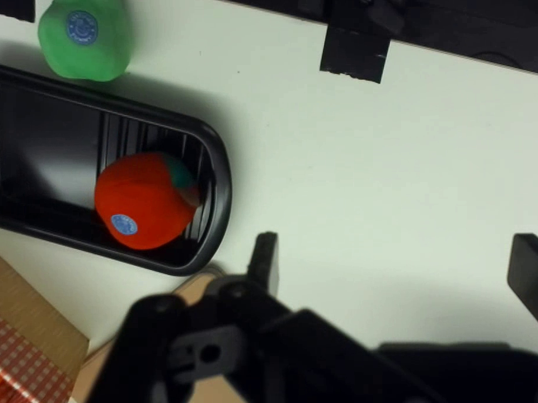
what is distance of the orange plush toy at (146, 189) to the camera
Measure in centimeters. It's roughly 31.9 centimeters from the lens.
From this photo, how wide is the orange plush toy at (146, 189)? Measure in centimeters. Approximately 7.5 centimeters.
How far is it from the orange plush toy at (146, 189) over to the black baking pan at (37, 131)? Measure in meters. ~0.160 meters
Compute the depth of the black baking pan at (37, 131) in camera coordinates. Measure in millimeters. About 396 millimeters.
